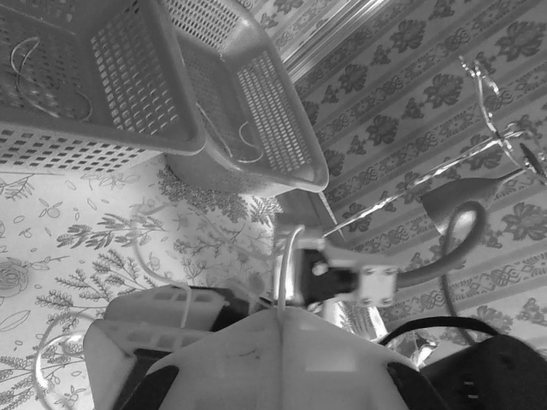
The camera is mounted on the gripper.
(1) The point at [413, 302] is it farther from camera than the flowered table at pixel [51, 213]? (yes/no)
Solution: Yes
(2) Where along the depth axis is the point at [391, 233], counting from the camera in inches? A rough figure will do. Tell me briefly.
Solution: Roughly 27 in.
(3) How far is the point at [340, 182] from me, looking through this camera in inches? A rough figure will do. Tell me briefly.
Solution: The camera is 30 in from the point at [340, 182].
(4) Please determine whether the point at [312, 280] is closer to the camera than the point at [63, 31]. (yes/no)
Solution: Yes
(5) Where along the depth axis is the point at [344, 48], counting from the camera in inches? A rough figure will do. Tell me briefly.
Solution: I'd estimate 30 in.
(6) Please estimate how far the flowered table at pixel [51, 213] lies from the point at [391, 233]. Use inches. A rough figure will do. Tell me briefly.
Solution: Roughly 24 in in a straight line.
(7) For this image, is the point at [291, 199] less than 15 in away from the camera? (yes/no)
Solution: No
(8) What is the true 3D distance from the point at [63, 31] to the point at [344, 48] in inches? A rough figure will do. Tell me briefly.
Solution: Just about 23 in.
